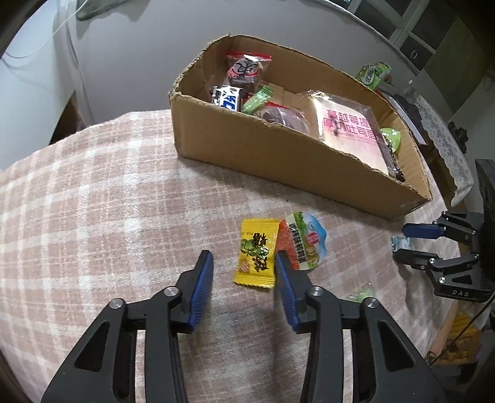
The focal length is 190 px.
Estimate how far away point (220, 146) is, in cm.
12.9
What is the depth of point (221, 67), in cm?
18.6
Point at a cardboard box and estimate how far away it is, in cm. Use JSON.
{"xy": [210, 133], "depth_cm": 11.7}
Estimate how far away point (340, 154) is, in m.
0.105
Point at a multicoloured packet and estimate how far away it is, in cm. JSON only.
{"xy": [301, 235], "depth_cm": 12.6}
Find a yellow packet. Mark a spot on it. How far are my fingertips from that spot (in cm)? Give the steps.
Where the fingertips would meet: at (243, 255), depth ≈ 13.1 cm
Yellow packet: at (258, 234), depth ≈ 12.8 cm
Ahead = object depth − fingertip depth = 12.8 − 13.1 = -0.3 cm
Right of the fingertips ≈ 1.0 cm
Down from the fingertips ≈ -1.6 cm
Distance = √(ahead² + right² + down²) = √((-0.3)² + 1.0² + (-1.6)²) = 1.9 cm
